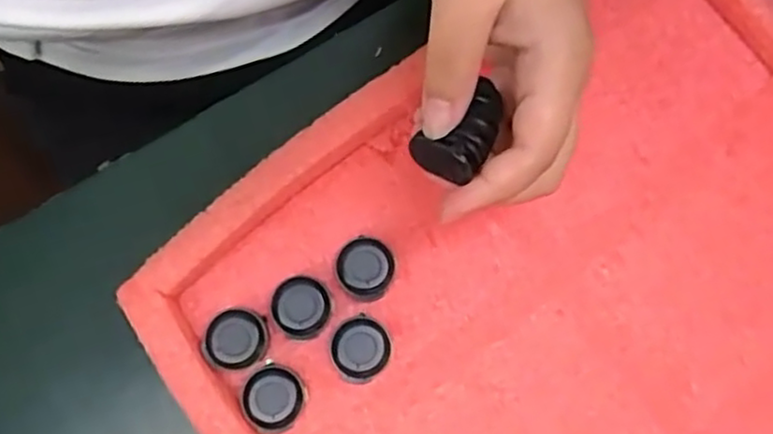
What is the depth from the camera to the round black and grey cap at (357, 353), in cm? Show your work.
Edges: (360, 316), (360, 382)
Real size parallel to the image plane ~ 3.2 cm
Apparent size = 382 - 316 = 66 px
Focal length ~ 690 px
Depth = focal length * real size / apparent size = 690 * 3.2 / 66 = 33.5 cm
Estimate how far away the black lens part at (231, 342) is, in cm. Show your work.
Edges: (203, 339), (268, 339)
Real size parallel to the image plane ~ 3.1 cm
Apparent size = 268 - 203 = 65 px
Depth = focal length * real size / apparent size = 690 * 3.1 / 65 = 32.9 cm
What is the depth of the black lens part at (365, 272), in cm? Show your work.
Edges: (365, 237), (365, 300)
Real size parallel to the image plane ~ 3.1 cm
Apparent size = 300 - 237 = 63 px
Depth = focal length * real size / apparent size = 690 * 3.1 / 63 = 34.0 cm
